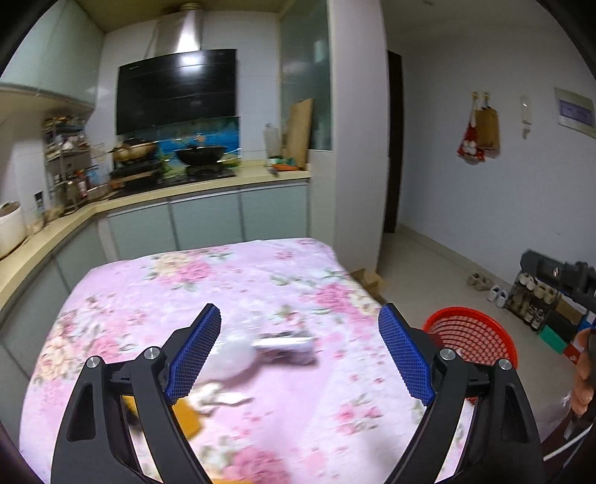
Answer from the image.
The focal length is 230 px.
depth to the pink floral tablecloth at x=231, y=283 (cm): 43
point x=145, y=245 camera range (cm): 100
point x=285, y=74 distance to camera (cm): 127
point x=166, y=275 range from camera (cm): 44
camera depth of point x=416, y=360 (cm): 7
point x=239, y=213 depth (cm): 115
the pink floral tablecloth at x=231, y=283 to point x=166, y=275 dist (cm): 16
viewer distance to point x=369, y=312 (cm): 35
